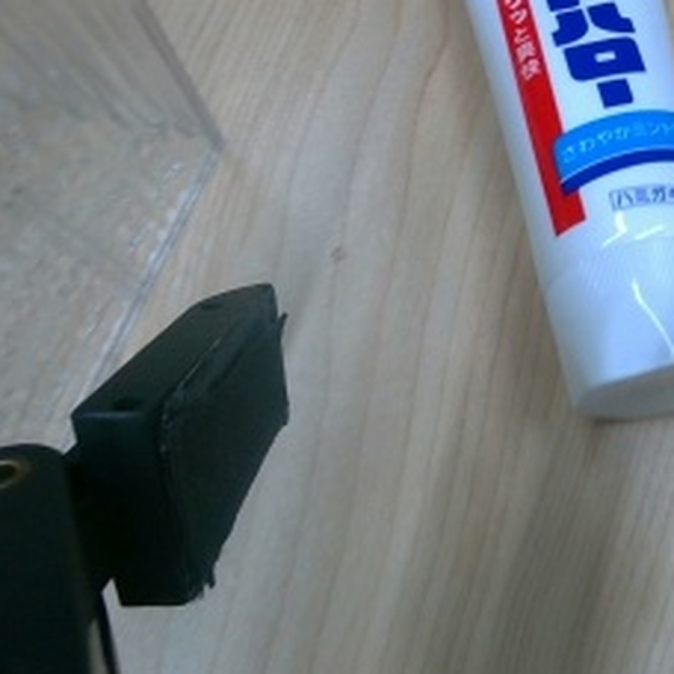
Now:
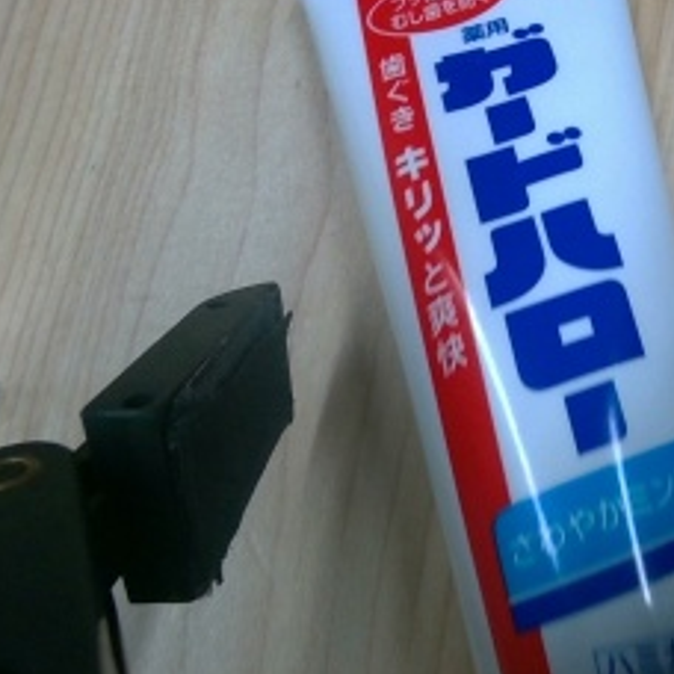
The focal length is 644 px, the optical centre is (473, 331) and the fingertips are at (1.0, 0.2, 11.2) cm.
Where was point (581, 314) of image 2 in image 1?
[609, 49]
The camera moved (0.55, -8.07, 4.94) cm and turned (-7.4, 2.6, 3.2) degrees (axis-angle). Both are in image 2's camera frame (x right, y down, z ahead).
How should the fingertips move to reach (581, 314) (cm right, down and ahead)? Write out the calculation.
In image 1: (609, 49)
Lens distortion: small
Without the rotation = (609, 49) rotated by (7.4, -2.6, -3.2) degrees = (568, -61)
Parallax in y = -61 − 314 = -375 px
Pixels from centre = -61 − 331 = -392 px
Depth = (focal length × move down − pixels from centre × move ahead) ÷ parallax = (644 × (-8.07) − (-392) × 4.94) ÷ (-375) = (-5197.08 − (-1936.48)) ÷ (-375) = -3260.6 ÷ (-375) = 8.7 cm
Right of the camera = (x − centre x) × depth ÷ focal length = (581 − 473) × 8.7 ÷ 644 = 1.5 cm
Down from the camera = (y − centre y) × depth ÷ focal length = (314 − 331) × 8.7 ÷ 644 = -0.2 cm
From the fingertips = (right, down, depth) − fingertips = (1.5, -0.2, 8.7) − (1.0, 0.2, 11.2) = (0.5, -0.4, -2.5) cm
Would the fingertips close on that exact spot? maybe
